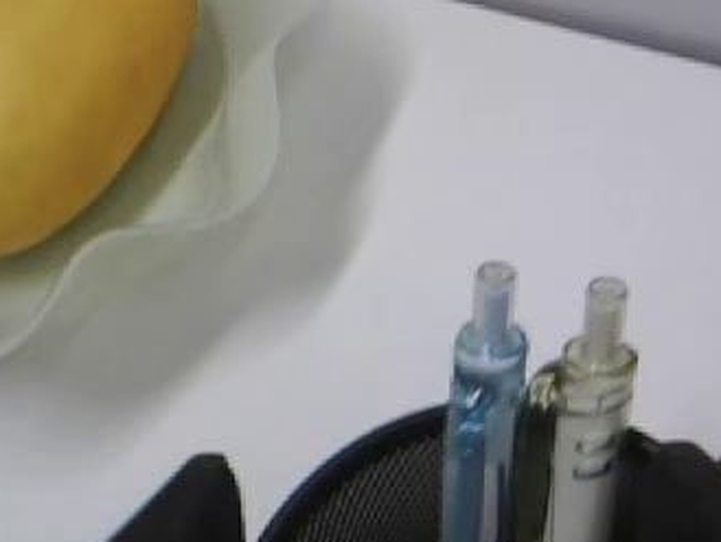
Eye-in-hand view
How far is point (242, 378) from me, looking through this camera? Tell me briefly.

I'd estimate 281 mm.

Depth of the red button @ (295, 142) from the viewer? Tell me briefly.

The camera can't see the red button from here.

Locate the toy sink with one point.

This image doesn't seem to have a toy sink in it.

